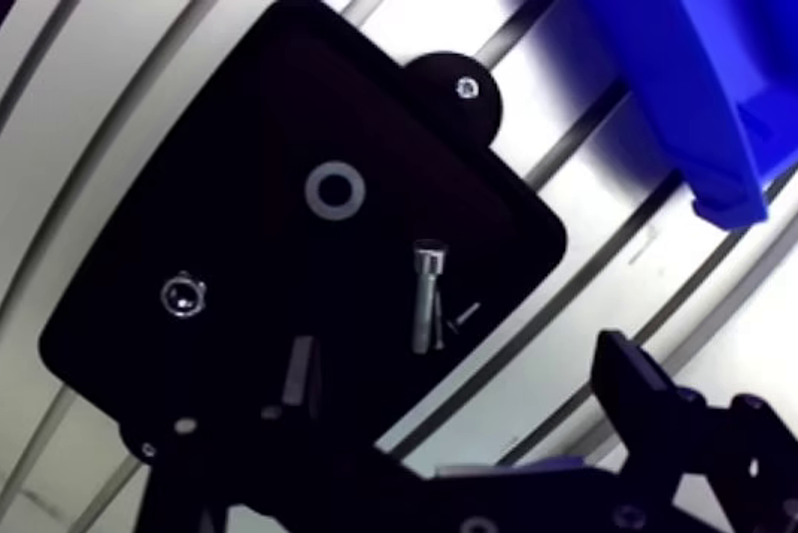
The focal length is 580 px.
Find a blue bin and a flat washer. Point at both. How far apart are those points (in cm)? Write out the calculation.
Blue bin: at (759, 91), depth ≈ 20.9 cm
Flat washer: at (333, 188), depth ≈ 22.2 cm
Difference in the image plane ≈ 20.6 cm
Depth difference = 22.2 - 20.9 = 1.3 cm
Straight-line distance = sqrt(difference in the image plane^2 + depth difference^2) = sqrt(20.6^2 + 1.3^2) = 20.6 cm
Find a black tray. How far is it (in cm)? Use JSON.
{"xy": [254, 148], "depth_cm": 21.5}
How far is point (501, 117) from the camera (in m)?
0.210
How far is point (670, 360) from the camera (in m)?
0.265
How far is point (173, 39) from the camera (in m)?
0.209
